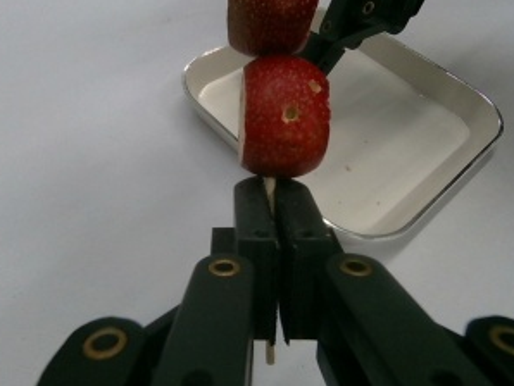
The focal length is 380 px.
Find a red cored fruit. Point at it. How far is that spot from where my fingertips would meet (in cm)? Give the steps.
Where the fingertips would meet: pixel (261, 211), depth ≈ 11.4 cm
Red cored fruit: pixel (283, 107), depth ≈ 8.8 cm
Forward = object depth − fingertip depth = 8.8 − 11.4 = -2.6 cm
Right of the fingertips ≈ 0.3 cm
Down from the fingertips ≈ -2.6 cm
Distance = √(forward² + right² + down²) = √((-2.6)² + 0.3² + (-2.6)²) = 3.7 cm
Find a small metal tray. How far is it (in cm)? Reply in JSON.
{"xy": [416, 124], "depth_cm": 23.2}
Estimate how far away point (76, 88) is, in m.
0.227
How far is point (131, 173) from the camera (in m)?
0.194
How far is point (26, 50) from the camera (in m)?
0.244
